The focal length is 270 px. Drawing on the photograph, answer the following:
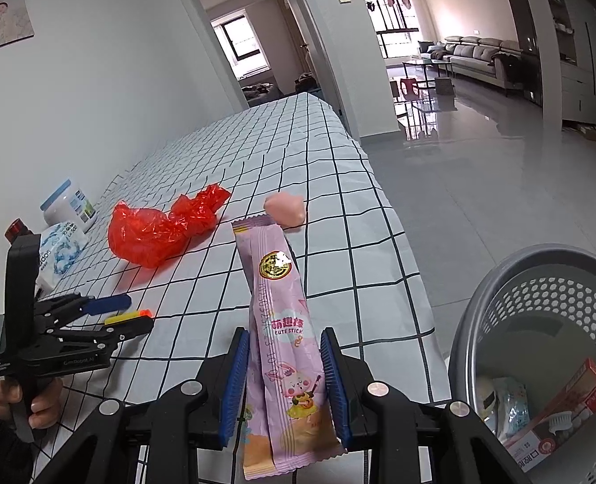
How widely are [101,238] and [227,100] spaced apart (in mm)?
1881

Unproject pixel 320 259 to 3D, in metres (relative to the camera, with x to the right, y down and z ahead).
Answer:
(0.019, 0.015, 0.232)

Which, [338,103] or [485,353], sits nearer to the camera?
[485,353]

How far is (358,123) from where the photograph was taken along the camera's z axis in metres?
2.123

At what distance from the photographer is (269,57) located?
15.598ft

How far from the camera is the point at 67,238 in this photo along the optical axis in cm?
45.8

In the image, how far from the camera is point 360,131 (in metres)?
2.165

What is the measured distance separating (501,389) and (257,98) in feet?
13.285

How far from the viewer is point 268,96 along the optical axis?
3.699 m

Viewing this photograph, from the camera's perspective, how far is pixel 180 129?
156.9cm

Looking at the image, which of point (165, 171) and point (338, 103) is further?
point (338, 103)

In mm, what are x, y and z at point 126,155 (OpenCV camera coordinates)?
(-775, -427, 1039)

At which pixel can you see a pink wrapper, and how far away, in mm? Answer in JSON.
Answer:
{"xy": [284, 348], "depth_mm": 99}

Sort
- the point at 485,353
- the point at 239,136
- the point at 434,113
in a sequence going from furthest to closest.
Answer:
the point at 434,113
the point at 239,136
the point at 485,353

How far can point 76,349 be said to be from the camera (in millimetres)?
148

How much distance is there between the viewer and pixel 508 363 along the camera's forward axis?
10.86 inches

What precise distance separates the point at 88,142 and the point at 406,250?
3.827ft

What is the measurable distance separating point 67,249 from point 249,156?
0.460 metres
